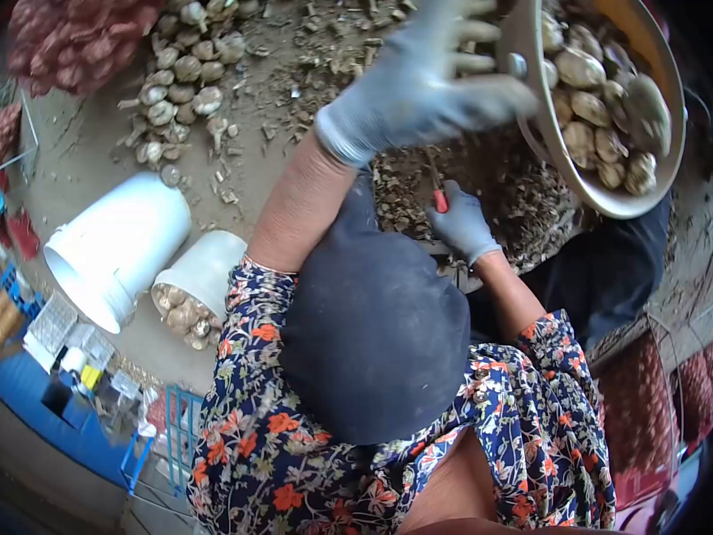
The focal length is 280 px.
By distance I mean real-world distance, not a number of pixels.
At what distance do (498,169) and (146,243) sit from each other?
2.522 ft

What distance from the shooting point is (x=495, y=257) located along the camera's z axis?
1.066 feet

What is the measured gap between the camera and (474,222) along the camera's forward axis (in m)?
0.34

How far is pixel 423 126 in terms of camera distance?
0.14 m

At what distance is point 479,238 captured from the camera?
0.33 meters

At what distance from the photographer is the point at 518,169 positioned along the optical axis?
43.8 centimetres

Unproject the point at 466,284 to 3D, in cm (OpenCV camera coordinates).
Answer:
(24.8, 3.7, 58.2)

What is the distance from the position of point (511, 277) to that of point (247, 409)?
0.33 metres

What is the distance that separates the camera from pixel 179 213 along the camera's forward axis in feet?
2.04

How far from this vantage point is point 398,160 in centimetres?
50.1

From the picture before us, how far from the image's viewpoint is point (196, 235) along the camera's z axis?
681mm

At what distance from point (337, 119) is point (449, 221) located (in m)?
0.24

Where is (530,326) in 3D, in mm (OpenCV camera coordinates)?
(229, 73, 299)

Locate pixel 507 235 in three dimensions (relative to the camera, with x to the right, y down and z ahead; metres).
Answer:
(0.328, -0.070, 0.527)

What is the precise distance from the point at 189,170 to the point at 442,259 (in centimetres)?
66.6

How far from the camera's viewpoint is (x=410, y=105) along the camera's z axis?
133 mm

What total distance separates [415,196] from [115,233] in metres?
0.66
